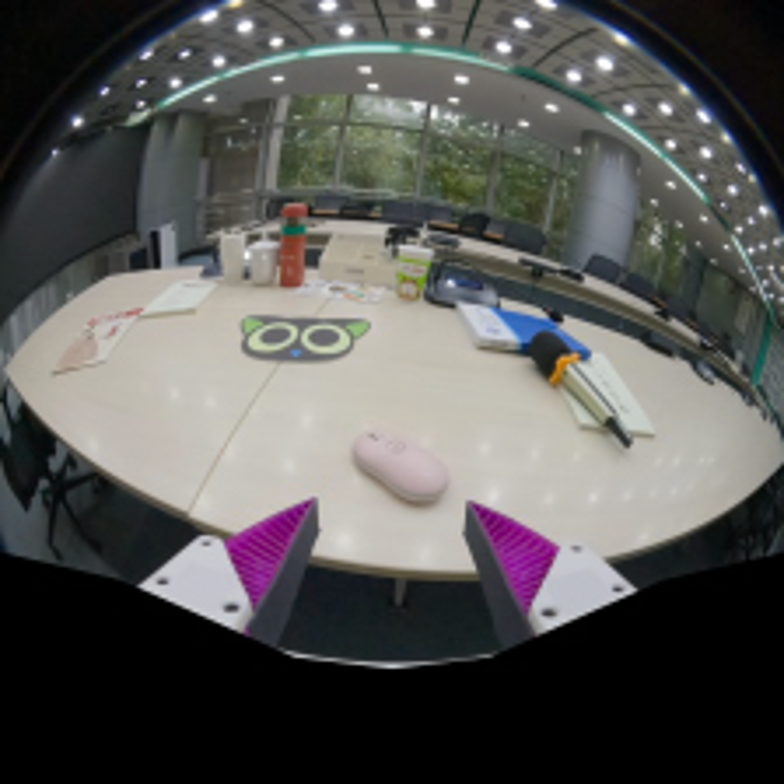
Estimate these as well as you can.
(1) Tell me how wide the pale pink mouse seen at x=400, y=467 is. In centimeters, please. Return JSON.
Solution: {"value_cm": 4.8}
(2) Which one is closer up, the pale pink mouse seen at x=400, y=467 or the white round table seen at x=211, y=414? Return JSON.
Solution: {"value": "pale pink mouse"}
